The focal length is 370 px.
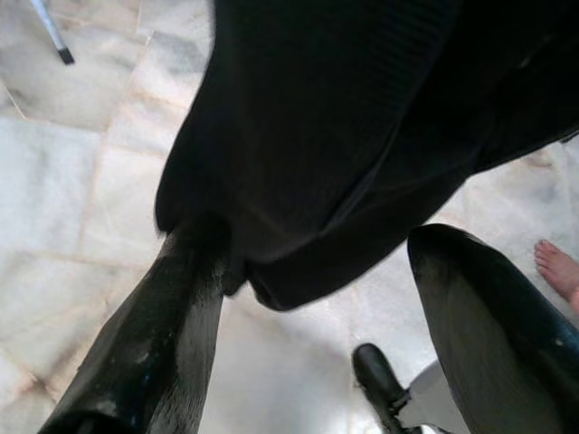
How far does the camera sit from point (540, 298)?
2.52 inches

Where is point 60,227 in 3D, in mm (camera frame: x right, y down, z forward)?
(-456, 22, 711)

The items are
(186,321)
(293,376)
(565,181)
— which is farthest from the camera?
(565,181)

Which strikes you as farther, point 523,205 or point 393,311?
point 523,205

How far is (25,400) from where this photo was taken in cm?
60.0

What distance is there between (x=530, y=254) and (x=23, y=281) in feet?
3.632

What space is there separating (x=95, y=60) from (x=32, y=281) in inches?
20.69

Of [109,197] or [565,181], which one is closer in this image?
[109,197]

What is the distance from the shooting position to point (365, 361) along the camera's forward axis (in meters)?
0.681

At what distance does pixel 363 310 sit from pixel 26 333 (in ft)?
2.007

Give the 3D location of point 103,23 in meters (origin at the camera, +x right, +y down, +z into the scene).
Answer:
(-0.473, -0.477, 0.905)

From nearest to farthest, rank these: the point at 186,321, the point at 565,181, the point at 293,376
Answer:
the point at 186,321, the point at 293,376, the point at 565,181

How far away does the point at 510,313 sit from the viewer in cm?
6.2

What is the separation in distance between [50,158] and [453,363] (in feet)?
2.898

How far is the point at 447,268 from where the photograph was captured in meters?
0.080

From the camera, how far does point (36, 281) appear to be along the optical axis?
0.668 m

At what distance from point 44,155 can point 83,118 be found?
115 mm

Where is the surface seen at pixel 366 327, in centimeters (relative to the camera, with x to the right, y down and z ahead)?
(14.2, 22.1, 72.8)

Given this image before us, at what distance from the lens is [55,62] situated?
0.844m

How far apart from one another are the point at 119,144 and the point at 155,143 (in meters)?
0.073

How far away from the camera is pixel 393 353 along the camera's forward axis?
0.717 metres

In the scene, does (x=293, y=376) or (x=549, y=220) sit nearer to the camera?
(x=293, y=376)

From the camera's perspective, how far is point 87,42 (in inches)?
34.51
